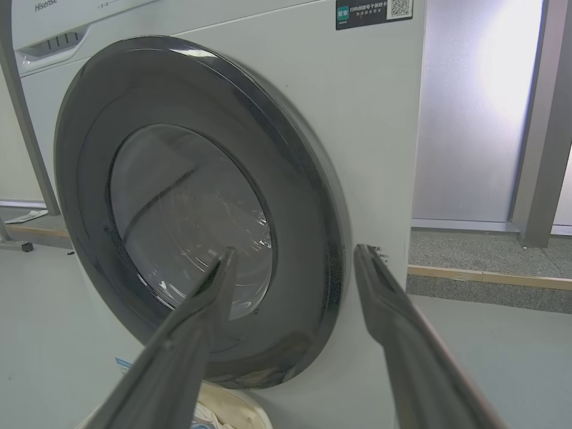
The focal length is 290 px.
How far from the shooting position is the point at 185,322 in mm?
76

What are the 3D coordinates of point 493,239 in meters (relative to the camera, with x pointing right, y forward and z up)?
(0.790, 1.080, -0.095)

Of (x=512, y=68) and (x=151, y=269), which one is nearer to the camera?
(x=151, y=269)

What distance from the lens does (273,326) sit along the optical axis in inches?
14.82

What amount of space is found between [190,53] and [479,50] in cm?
109.0

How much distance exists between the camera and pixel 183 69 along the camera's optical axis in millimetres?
299

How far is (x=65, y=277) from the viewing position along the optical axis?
52.17 inches

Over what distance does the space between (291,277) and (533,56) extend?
116.7cm

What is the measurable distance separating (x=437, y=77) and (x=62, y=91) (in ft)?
3.625

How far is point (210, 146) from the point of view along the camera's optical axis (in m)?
0.388

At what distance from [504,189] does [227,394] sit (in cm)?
117.1

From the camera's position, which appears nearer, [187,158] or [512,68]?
[187,158]

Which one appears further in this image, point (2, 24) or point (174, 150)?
point (2, 24)

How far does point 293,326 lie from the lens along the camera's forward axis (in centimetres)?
35.0

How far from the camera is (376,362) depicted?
1.222 ft

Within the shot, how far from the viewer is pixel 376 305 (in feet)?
0.262

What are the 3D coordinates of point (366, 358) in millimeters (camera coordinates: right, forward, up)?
(104, 378, -188)
